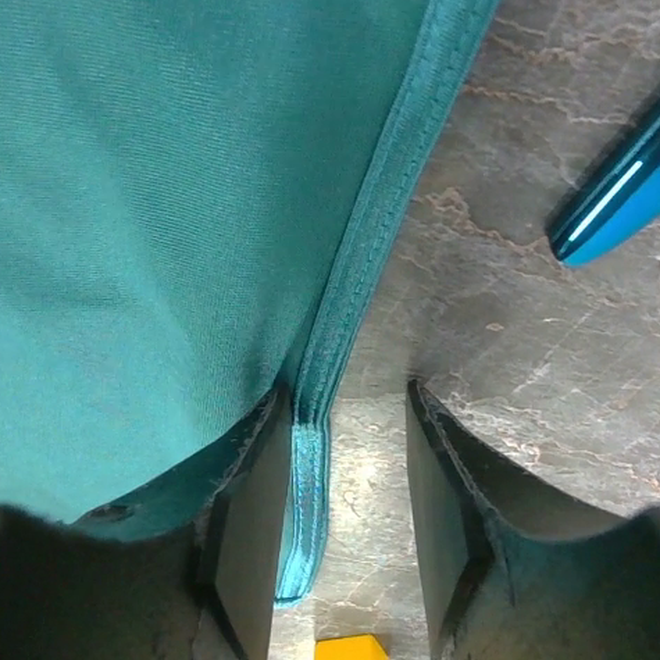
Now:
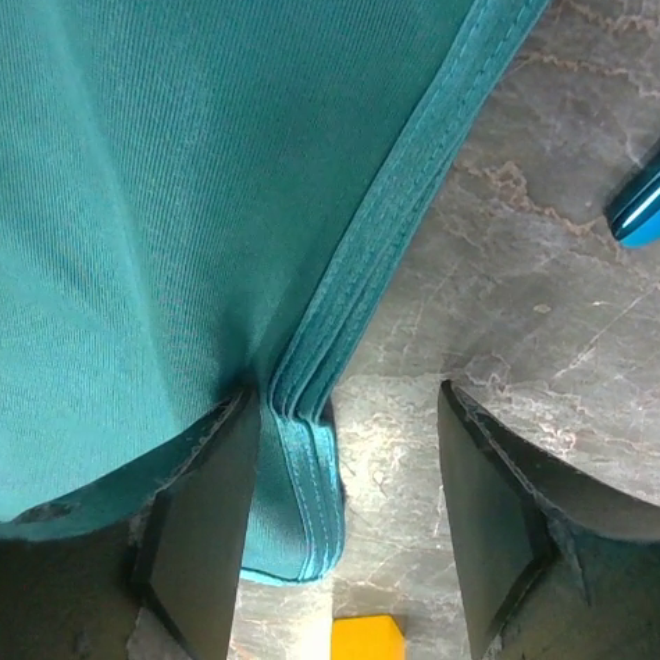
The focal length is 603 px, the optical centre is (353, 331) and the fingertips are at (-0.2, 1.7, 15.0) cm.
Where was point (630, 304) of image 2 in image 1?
[579, 320]
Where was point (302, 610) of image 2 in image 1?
[284, 633]
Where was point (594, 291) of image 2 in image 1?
[543, 308]
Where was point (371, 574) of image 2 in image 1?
[350, 594]
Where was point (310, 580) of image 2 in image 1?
[292, 600]
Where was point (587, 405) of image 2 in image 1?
[547, 418]
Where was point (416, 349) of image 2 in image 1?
[375, 371]
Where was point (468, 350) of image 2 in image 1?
[427, 370]
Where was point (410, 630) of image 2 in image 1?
[394, 648]
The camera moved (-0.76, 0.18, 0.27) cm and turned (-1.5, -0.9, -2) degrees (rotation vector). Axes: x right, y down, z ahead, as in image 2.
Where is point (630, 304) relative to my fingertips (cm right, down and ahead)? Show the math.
Same point in image 1: (579, 320)
Lens distortion: small
With the camera's turn undone = (579, 320) rotated by (1.5, 0.9, 2) degrees = (591, 312)
Parallax in x = 591 - 630 = -39 px
Pixels from centre = 591 - 353 = 238 px
Depth = (focal length * move right - pixels from centre * move ahead) / parallax = (603 * (-0.76) - 238 * 0.27) / (-39) = (-458.28 - 64.26) / (-39) = -522.54 / (-39) = 13.4 cm
Right of the camera = (x - centre x) * depth / focal length = (630 - 353) * 13.4 / 603 = 6.2 cm
Down from the camera = (y - centre y) * depth / focal length = (304 - 331) * 13.4 / 603 = -0.6 cm
Offset = (right, down, depth) - fingertips = (6.2, -0.6, 13.4) - (-0.2, 1.7, 15.0) = (6.4, -2.3, -1.6) cm
Between the fingers? no
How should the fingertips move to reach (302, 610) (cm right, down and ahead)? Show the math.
Same point in image 1: (284, 633)
Lens distortion: small
With the camera's turn undone = (284, 633) rotated by (1.5, 0.9, 2) degrees = (284, 611)
Parallax in x = 284 - 302 = -18 px
Pixels from centre = 284 - 353 = -69 px
Depth = (focal length * move right - pixels from centre * move ahead) / parallax = (603 * (-0.76) - (-69) * 0.27) / (-18) = (-458.28 - (-18.63)) / (-18) = -439.65 / (-18) = 24.4 cm
Right of the camera = (x - centre x) * depth / focal length = (302 - 353) * 24.4 / 603 = -2.1 cm
Down from the camera = (y - centre y) * depth / focal length = (610 - 331) * 24.4 / 603 = 11.3 cm
Offset = (right, down, depth) - fingertips = (-2.1, 11.3, 24.4) - (-0.2, 1.7, 15.0) = (-1.9, 9.6, 9.4) cm
Between the fingers? no
